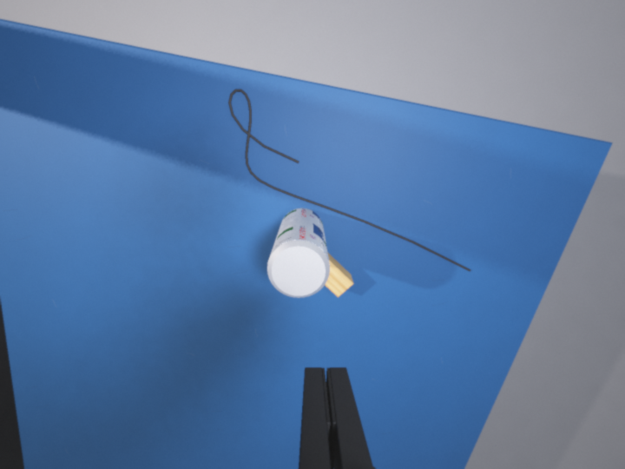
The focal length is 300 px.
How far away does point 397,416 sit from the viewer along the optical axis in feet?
1.535

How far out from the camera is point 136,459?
0.488 meters

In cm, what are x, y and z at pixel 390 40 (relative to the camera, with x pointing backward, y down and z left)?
(-111.7, -73.1, -29.3)

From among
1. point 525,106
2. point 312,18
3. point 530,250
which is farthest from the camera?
point 525,106

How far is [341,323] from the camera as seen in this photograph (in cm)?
41.7

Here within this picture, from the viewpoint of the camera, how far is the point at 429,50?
112.9 cm

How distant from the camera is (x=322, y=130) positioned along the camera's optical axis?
34.2 cm

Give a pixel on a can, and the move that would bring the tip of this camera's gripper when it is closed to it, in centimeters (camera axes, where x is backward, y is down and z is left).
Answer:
(299, 255), offset (-12.4, -4.5, 1.5)

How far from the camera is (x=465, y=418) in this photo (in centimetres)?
47.1

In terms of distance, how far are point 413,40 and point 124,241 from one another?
47.89 inches

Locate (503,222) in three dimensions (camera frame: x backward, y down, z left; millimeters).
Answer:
(-377, -15, -243)

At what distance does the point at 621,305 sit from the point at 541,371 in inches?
19.76

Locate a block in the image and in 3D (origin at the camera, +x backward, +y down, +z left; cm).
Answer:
[338,278], at (-36.3, 5.4, -3.1)

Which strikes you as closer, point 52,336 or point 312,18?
point 52,336

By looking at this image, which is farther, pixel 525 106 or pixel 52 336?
pixel 525 106

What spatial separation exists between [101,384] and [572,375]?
6.953ft

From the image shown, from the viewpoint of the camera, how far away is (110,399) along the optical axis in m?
0.452

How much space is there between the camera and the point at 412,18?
109.7cm

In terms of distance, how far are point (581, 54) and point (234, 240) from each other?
1.530m
